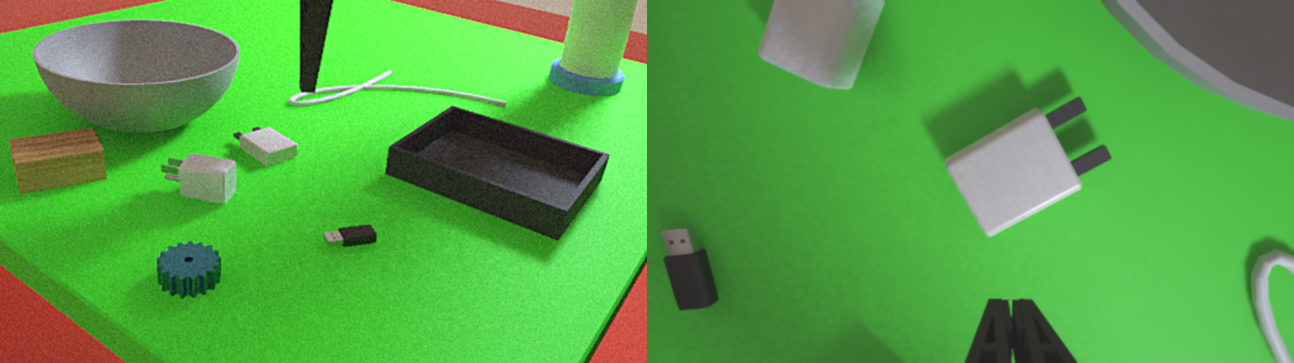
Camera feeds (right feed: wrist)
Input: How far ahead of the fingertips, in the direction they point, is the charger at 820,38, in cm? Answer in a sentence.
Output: The forward distance from the fingertips along the tool axis to the charger at 820,38 is 3.8 centimeters.
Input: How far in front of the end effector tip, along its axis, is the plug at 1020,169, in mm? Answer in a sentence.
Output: Ignoring sideways offset, the plug at 1020,169 is ahead of the fingertips along the gripper's pointing direction by 50 millimeters.
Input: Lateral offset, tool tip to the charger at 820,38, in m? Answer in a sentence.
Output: The lateral offset of the charger at 820,38 from the gripper fingertips is 0.063 meters left.
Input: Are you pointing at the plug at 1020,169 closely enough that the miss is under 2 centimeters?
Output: no
